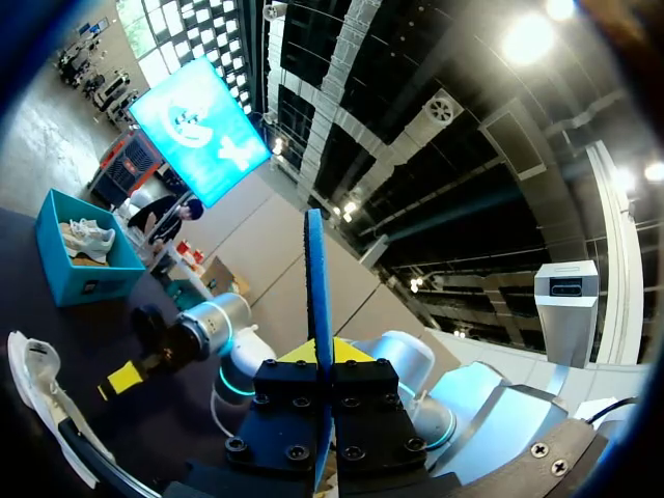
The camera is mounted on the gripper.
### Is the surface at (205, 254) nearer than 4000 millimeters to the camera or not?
yep

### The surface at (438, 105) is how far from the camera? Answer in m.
3.432 meters

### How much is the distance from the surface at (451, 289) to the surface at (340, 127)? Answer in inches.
281.4 inches

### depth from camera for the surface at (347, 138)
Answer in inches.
247.5 inches

